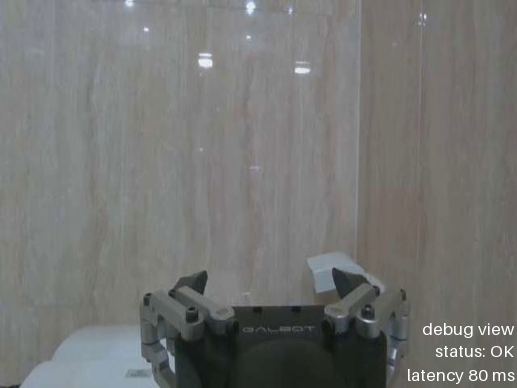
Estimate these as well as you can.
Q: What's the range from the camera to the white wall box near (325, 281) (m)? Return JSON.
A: {"value_m": 0.574}
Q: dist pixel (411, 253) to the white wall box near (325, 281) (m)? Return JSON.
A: {"value_m": 0.174}
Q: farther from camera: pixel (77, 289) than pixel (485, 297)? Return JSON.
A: {"value": true}
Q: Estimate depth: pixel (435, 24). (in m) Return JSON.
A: {"value_m": 0.435}
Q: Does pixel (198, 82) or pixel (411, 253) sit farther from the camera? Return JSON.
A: {"value": "pixel (198, 82)"}
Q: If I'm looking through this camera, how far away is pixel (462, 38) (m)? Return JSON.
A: {"value_m": 0.383}
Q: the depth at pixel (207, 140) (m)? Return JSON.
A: {"value_m": 0.687}
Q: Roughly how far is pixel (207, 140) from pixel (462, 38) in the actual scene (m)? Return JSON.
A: {"value_m": 0.536}
